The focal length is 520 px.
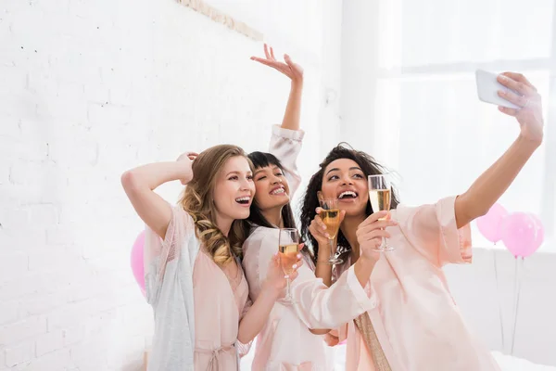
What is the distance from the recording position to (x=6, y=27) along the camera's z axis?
1760 millimetres

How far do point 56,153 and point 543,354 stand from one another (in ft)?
13.4

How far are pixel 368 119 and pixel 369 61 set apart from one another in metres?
0.55

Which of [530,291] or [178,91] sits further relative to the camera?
[530,291]

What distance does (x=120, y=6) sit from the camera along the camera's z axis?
2.31m

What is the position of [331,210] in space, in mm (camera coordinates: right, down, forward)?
(172, 79, 1689)

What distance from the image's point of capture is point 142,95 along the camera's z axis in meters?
2.46

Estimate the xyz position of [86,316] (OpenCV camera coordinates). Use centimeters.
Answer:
(-77, 53, 212)

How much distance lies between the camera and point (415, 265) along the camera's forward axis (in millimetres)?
1660

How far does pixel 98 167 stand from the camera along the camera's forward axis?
2.18m

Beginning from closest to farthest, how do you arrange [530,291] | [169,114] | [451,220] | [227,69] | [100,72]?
[451,220]
[100,72]
[169,114]
[227,69]
[530,291]

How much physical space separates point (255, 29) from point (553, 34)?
101 inches

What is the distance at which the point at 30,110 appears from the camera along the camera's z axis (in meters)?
1.86

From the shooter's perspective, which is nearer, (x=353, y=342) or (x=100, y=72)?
(x=353, y=342)

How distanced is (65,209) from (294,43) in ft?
8.69

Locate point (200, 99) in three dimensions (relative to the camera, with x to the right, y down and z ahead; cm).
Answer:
(-43, -48, 292)

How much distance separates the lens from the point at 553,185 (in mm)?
4309

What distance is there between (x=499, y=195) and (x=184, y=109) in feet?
5.81

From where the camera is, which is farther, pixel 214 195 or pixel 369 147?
pixel 369 147

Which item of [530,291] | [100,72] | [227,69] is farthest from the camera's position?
[530,291]

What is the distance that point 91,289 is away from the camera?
2.14 meters

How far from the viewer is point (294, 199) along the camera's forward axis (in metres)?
4.26

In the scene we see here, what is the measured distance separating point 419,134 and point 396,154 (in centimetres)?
27
